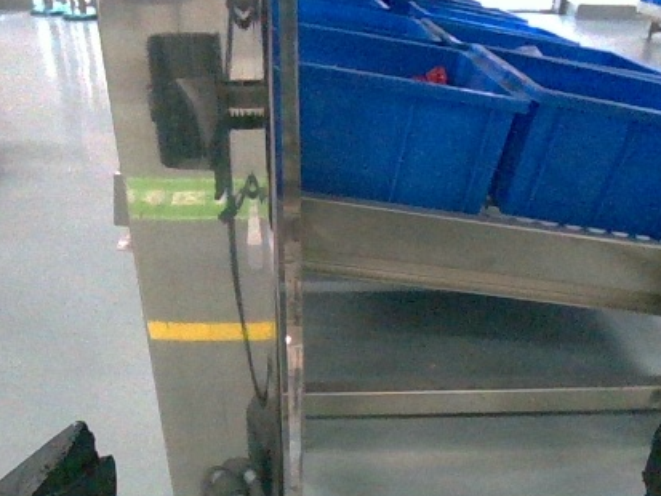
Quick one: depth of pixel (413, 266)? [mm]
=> About 859 mm from the camera.
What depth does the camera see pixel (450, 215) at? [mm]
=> 841 mm.
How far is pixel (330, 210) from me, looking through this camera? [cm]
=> Depth: 81.4 cm.
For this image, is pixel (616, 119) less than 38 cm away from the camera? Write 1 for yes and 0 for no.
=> 0
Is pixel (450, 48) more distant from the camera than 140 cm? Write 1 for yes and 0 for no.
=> 0
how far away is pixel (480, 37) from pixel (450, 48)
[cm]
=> I get 44.6 cm.
